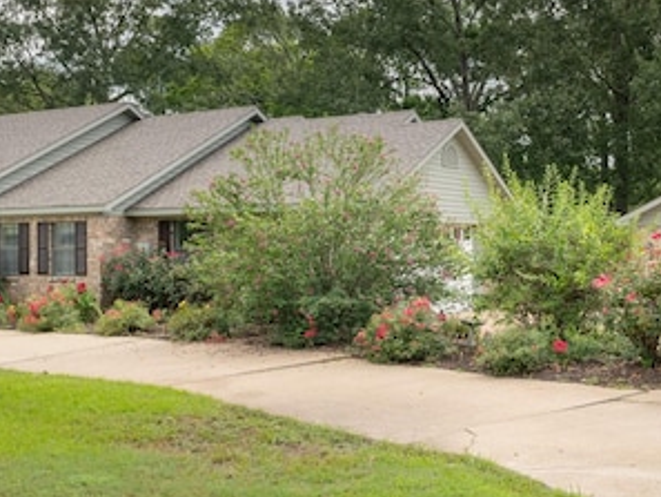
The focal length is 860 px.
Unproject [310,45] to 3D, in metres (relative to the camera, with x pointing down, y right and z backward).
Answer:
(-7.53, -0.71, -32.19)

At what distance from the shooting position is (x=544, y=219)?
11743 mm

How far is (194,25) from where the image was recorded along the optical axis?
3391 cm

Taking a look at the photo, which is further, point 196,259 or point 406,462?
point 196,259

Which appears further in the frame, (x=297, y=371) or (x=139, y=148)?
(x=139, y=148)

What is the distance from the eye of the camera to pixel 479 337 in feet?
39.7

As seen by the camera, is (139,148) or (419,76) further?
(419,76)

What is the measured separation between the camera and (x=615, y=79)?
2812 cm

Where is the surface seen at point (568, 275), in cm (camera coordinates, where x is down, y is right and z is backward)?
(36, 318, -1133)

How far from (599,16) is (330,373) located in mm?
21023

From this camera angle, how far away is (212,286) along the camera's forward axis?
49.4 ft

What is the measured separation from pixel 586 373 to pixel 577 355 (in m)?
0.60

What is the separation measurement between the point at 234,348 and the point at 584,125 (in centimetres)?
1725

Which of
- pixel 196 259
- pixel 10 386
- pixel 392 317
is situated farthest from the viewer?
pixel 196 259

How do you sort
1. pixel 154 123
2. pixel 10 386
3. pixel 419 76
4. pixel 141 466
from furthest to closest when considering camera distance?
pixel 419 76
pixel 154 123
pixel 10 386
pixel 141 466

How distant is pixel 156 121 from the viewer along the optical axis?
24902 millimetres

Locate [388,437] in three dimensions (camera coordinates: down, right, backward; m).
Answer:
(1.58, 0.49, -7.20)

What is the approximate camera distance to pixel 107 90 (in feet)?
112

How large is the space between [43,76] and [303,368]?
27.4m

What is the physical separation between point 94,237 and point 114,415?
11812mm

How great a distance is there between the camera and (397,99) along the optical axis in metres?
30.8

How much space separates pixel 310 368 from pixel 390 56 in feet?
68.0

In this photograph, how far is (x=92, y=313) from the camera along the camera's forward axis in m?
18.0
